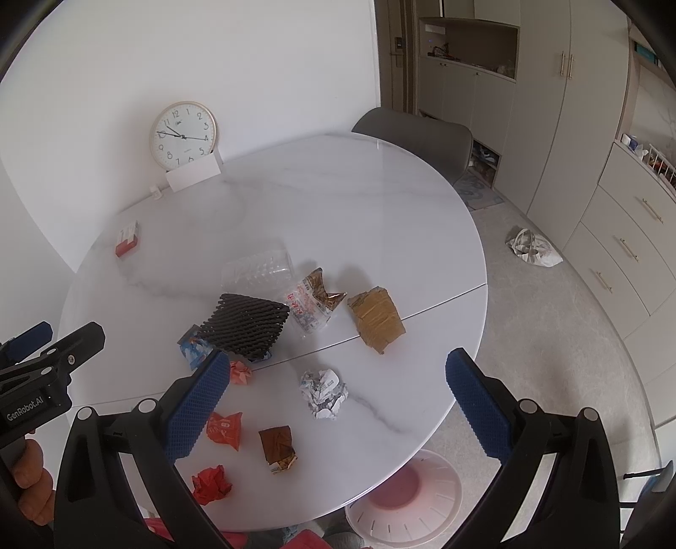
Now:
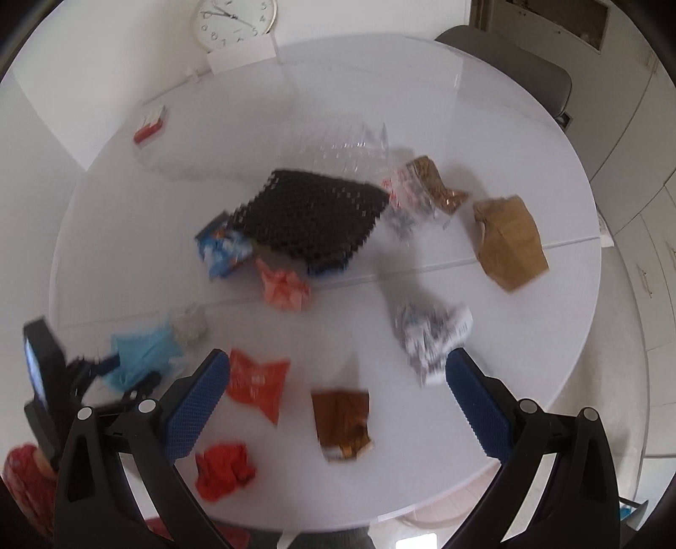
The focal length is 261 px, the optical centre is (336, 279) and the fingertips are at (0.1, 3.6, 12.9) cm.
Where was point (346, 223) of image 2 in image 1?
[265, 329]
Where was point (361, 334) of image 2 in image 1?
[282, 394]
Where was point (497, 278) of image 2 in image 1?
[372, 345]
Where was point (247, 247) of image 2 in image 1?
[210, 348]
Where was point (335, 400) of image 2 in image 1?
[272, 434]
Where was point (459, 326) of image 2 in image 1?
[327, 382]
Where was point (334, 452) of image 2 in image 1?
[275, 466]
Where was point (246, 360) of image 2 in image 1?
[217, 415]
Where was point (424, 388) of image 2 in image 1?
[319, 420]
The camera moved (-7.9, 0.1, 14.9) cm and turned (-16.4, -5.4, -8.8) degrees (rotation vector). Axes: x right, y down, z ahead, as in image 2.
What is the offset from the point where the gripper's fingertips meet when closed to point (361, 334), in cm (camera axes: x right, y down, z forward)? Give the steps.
Same point in image 1: (282, 394)
Lens distortion: too large to triangulate
Estimated depth ≈ 22.5 cm
Right of the camera ≈ 2.2 cm
Down from the camera ≈ 4.9 cm
Offset = (right, down, depth) − fingertips = (2.2, 4.9, 22.5) − (0.1, 3.6, 12.9) = (2.1, 1.3, 9.6) cm
Between the fingers? no
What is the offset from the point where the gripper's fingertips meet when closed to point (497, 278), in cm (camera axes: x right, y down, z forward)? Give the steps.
Same point in image 1: (372, 345)
Lens distortion: too large to triangulate
Estimated depth ≈ 21.5 cm
Right of the camera ≈ 15.4 cm
Down from the camera ≈ -0.1 cm
Offset = (right, down, depth) − fingertips = (15.4, -0.1, 21.5) − (0.1, 3.6, 12.9) = (15.3, -3.7, 8.6) cm
Between the fingers? no
